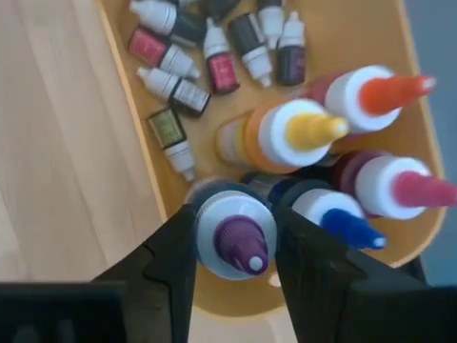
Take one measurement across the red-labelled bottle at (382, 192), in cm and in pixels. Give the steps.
Actual size ≈ 2.8 cm
Edges: (377, 216), (391, 154)
Size in the image = √((391 - 377)² + (216 - 154)²) = 64 px
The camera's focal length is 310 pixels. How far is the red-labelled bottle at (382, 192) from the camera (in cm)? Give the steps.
Depth = focal length · actual size / size in the image = 310 · 2.8 / 64 = 13.6 cm
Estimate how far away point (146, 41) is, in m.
0.189
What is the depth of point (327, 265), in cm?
6.5
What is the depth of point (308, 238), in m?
0.078
